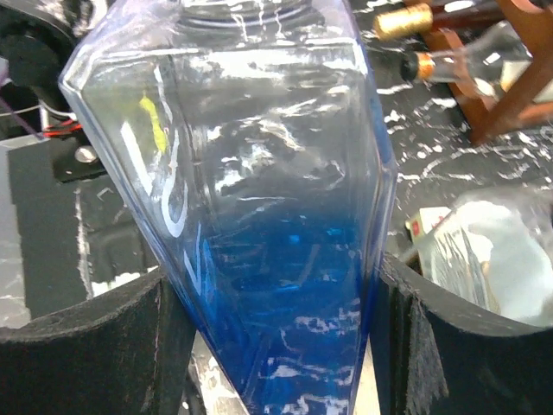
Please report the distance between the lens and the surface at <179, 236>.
0.088 m.
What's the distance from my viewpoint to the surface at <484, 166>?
0.401 m.
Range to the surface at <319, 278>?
0.095 m.
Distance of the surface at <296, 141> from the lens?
0.075 m.
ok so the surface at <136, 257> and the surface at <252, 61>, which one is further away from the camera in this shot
The surface at <136, 257>.
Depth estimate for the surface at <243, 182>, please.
0.080 m.
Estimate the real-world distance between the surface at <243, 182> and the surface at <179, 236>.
0.021 m.
